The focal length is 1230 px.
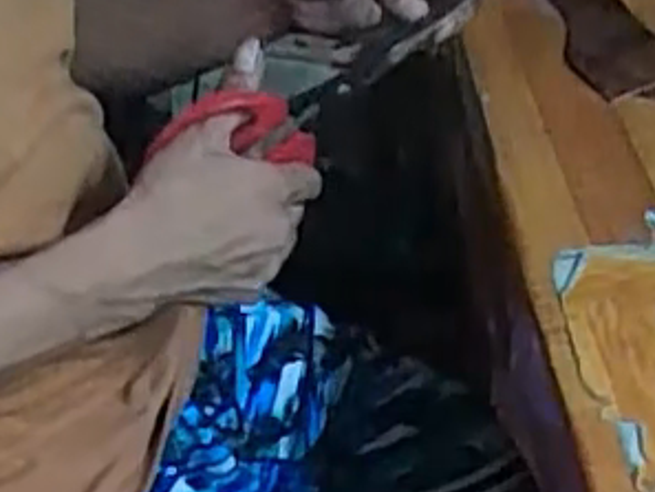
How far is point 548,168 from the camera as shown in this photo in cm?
83.9

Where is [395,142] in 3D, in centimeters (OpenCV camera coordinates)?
(6.7, -9.8, 119.0)

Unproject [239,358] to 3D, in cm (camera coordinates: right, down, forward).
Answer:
(-6.2, 8.1, 88.4)

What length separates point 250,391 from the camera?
0.888 m

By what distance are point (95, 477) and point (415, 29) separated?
32.8 cm

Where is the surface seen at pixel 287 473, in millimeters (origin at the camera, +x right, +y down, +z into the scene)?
(-28, 163, 880)

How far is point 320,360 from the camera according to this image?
2.969 ft

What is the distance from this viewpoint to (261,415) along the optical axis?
88.7cm

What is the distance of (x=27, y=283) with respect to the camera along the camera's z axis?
2.105ft

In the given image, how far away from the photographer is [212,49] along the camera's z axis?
841 millimetres

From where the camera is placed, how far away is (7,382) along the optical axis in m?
0.740

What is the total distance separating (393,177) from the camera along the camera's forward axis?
1234mm

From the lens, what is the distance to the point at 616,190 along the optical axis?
0.809 m

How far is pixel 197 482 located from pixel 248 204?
254mm

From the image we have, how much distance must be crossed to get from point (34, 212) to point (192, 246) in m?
0.124
